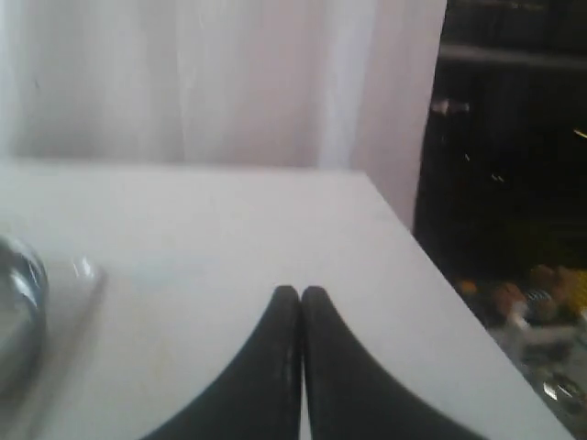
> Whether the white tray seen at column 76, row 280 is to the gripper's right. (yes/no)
no
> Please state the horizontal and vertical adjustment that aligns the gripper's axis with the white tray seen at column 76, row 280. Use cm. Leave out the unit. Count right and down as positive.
[-21.4, 15.9]
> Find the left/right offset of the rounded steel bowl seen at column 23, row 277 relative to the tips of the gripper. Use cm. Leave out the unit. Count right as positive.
-23.3
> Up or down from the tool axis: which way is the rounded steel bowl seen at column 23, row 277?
down
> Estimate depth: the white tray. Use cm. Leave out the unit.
45.6
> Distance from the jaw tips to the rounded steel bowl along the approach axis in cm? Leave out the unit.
25.2
